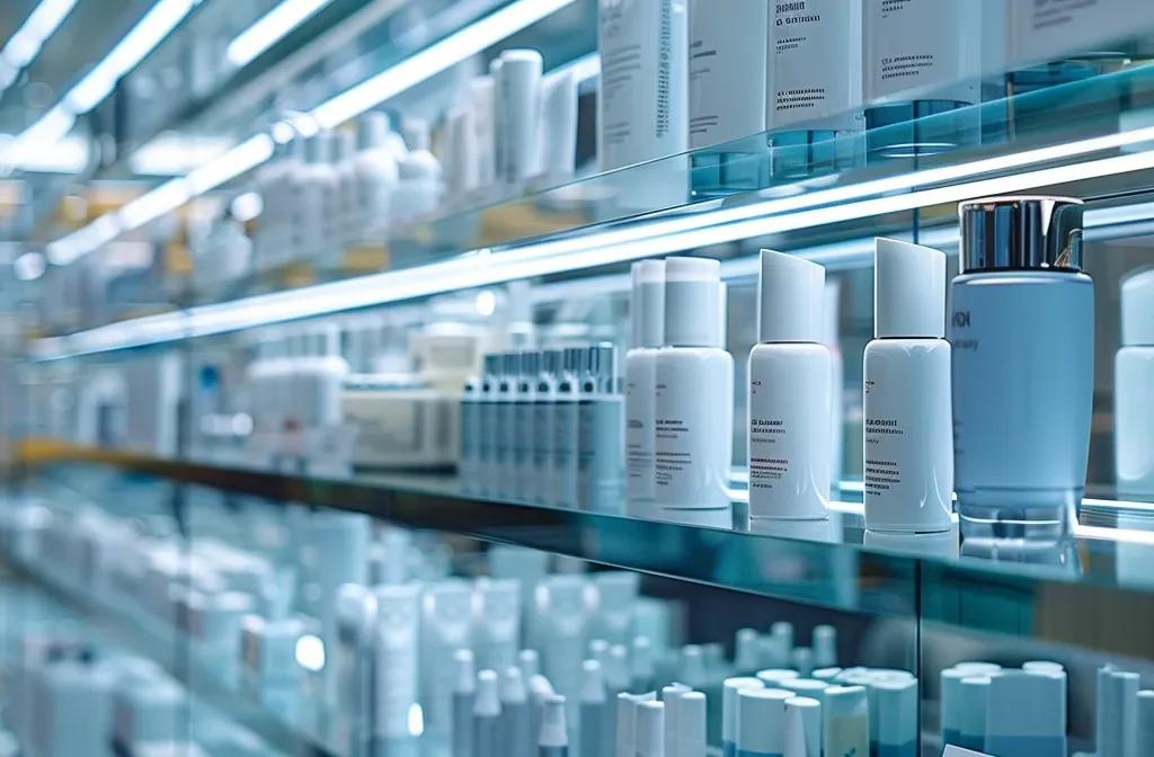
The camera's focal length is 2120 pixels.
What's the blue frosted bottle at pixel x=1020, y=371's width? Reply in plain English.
The true width of the blue frosted bottle at pixel x=1020, y=371 is 2.5in.
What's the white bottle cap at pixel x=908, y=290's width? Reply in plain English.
The true width of the white bottle cap at pixel x=908, y=290 is 1.4in.
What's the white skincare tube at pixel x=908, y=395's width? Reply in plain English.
The true width of the white skincare tube at pixel x=908, y=395 is 1.6in.
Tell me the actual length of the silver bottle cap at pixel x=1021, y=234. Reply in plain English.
The longest side of the silver bottle cap at pixel x=1021, y=234 is approximately 2.2in.
